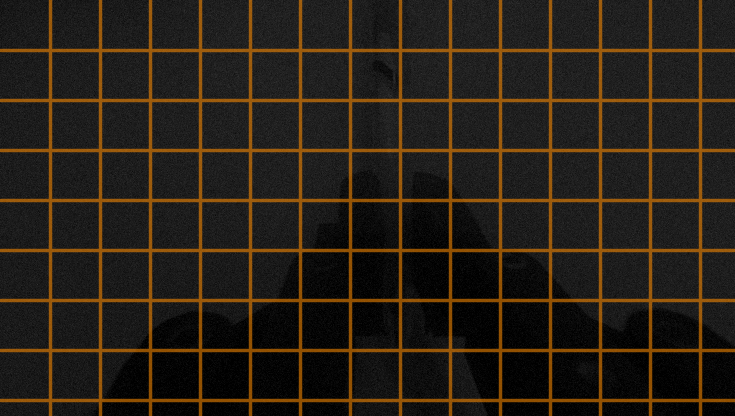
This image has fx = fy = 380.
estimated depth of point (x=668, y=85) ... 15 cm.
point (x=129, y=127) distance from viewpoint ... 12 cm.
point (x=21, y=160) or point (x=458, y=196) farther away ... Point (x=21, y=160).
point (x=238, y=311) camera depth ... 10 cm.
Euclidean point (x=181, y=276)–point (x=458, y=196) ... 8 cm.
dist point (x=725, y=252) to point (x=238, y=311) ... 14 cm.
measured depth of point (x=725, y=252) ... 11 cm.
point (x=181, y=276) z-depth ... 10 cm.
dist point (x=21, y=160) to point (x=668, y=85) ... 23 cm.
